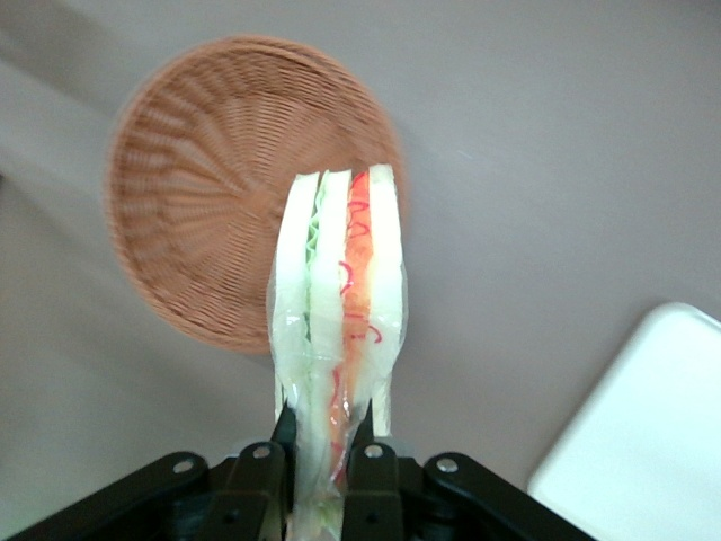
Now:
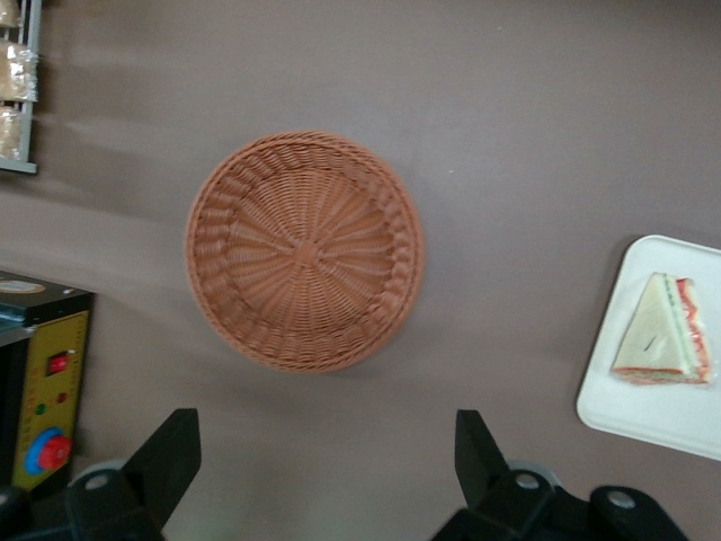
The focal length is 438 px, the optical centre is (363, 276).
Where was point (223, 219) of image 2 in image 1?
[170, 128]
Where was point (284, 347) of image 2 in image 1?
[200, 308]
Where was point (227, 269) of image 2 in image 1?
[158, 192]
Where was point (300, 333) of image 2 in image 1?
[224, 295]
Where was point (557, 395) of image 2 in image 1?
[510, 461]
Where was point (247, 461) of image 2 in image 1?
[122, 429]
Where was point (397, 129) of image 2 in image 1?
[414, 83]
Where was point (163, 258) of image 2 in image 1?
[90, 158]
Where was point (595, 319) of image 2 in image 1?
[583, 385]
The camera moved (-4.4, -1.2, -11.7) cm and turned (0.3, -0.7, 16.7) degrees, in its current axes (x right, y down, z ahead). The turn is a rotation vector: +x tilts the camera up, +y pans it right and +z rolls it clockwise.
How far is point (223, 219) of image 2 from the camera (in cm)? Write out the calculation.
In image 1: (170, 128)
Lens distortion: small
Corrected for the turn = (170, 128) rotated by (-0.3, 0.7, -16.7) degrees = (143, 192)
Disparity in x = 143 - 223 = -80 px
Pixels from centre = 143 - 363 = -220 px
Depth = (focal length · move right - pixels from centre · move ahead) / disparity = (438 · (-4.4) - (-220) · (-11.7)) / (-80) = (-1927.2 - 2574) / (-80) = -4501.2 / (-80) = 56.3 cm
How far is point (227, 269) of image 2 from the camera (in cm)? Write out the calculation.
In image 1: (158, 192)
Lens distortion: small
Corrected for the turn = (158, 192) rotated by (-0.3, 0.7, -16.7) degrees = (150, 256)
Disparity in x = 150 - 227 = -77 px
Pixels from centre = 150 - 363 = -213 px
Depth = (focal length · move right - pixels from centre · move ahead) / disparity = (438 · (-4.4) - (-213) · (-11.7)) / (-77) = (-1927.2 - 2492.1) / (-77) = -4419.3 / (-77) = 57.4 cm
